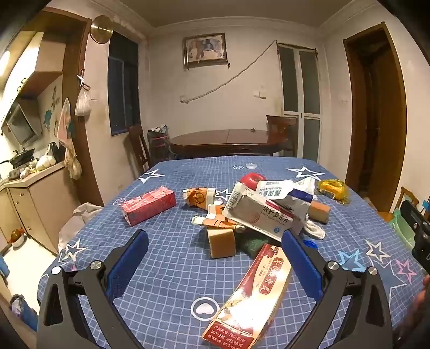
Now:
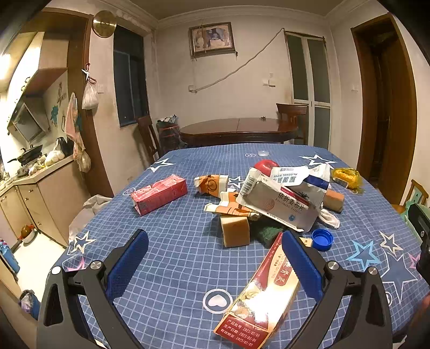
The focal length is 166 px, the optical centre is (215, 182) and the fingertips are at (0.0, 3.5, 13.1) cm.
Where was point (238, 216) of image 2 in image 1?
[224, 229]
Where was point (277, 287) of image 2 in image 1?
[262, 296]
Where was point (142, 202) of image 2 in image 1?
[132, 213]
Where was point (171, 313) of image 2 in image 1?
[160, 320]
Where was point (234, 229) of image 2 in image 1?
[220, 241]
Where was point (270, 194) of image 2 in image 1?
[255, 207]
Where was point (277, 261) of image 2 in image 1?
[261, 271]
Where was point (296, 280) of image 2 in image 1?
[280, 289]
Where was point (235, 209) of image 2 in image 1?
[221, 222]
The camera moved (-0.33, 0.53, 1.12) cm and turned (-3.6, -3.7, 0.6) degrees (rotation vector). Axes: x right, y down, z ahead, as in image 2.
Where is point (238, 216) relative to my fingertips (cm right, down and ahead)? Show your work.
Same point in image 1: (224, 229)
Lens distortion: small
Without the rotation = (224, 229) rotated by (3.6, 3.7, -0.6) degrees = (235, 218)
Shift in x = 235 − 238 = -3 px, too small to triangulate
Depth by eye ≈ 24.7 cm
Right of the camera ≈ 3.6 cm
Down from the camera ≈ 5.2 cm
Offset = (right, down, depth) − fingertips = (3.6, 5.2, 24.7) − (0.0, 3.5, 13.1) = (3.6, 1.7, 11.6) cm
Between the fingers? no
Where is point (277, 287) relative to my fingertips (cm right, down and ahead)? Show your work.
Same point in image 1: (262, 296)
Lens distortion: too large to triangulate
Depth by eye ≈ 14.8 cm
Right of the camera ≈ 7.0 cm
Down from the camera ≈ 11.7 cm
Offset = (right, down, depth) − fingertips = (7.0, 11.7, 14.8) − (0.0, 3.5, 13.1) = (7.0, 8.2, 1.7) cm
Between the fingers? no
